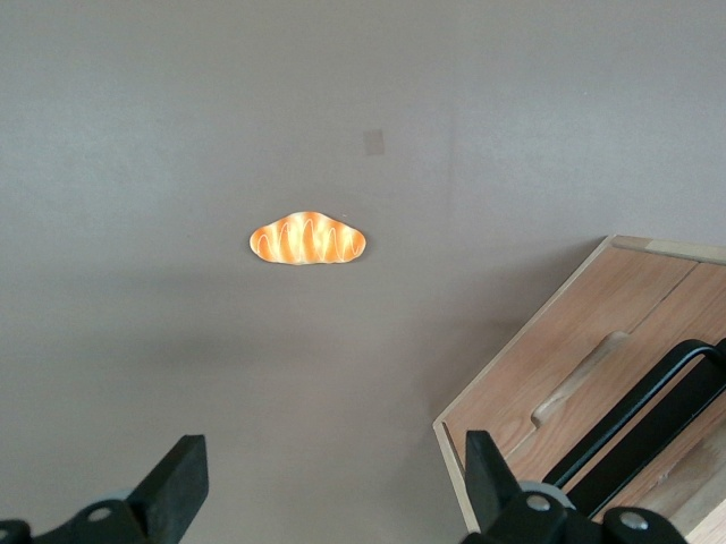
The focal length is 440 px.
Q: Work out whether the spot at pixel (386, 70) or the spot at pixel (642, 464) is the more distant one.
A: the spot at pixel (386, 70)
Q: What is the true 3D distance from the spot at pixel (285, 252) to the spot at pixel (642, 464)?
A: 382 mm
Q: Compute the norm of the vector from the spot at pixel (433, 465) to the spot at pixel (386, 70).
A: 502 mm
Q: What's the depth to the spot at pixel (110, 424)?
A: 566 mm
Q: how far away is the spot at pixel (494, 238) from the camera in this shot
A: 537 mm
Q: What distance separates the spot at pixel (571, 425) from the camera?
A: 375 mm
